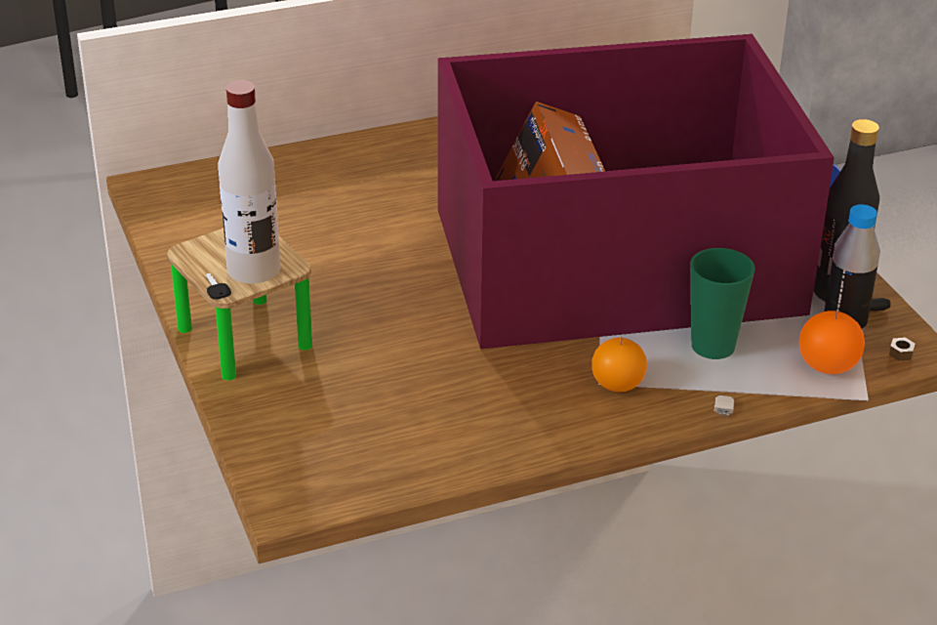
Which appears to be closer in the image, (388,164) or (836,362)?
(836,362)

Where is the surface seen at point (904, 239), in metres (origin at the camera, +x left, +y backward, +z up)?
(-0.898, -3.648, 0.150)

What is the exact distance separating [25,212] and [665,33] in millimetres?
1676

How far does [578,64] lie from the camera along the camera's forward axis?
2.185 metres

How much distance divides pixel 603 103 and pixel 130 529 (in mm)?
1191

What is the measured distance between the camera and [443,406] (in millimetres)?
1969

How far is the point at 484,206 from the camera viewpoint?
1.936m

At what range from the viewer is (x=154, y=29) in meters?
2.252

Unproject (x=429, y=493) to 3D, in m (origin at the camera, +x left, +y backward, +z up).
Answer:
(0.040, -1.854, -0.190)

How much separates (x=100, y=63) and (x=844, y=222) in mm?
950

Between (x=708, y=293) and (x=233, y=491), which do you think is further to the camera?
(x=708, y=293)

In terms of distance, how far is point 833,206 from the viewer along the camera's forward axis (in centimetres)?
206.3

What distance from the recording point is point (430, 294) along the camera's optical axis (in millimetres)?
2141

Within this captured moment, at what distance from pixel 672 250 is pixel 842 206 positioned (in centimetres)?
21.0

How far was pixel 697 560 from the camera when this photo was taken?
2.888m

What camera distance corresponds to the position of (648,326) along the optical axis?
6.817ft

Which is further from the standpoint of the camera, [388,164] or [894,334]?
[388,164]

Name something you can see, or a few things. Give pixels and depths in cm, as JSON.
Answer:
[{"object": "nut", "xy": [902, 349], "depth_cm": 204.1}, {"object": "bottle", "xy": [248, 192], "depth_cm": 189.5}]
